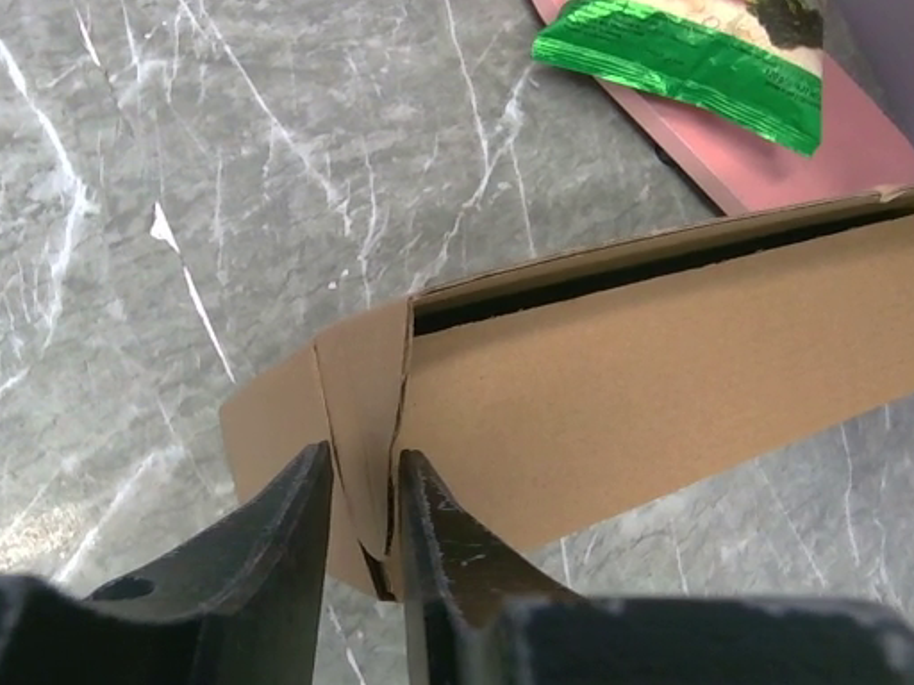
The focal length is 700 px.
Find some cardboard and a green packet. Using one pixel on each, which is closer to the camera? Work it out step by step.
Cardboard: at (570, 387), depth ≈ 18.2 cm
Green packet: at (718, 31), depth ≈ 39.3 cm
Depths: 18.2 < 39.3
Closer: cardboard
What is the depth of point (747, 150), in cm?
46.2
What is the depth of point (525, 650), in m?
0.032
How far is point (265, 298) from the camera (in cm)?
36.0
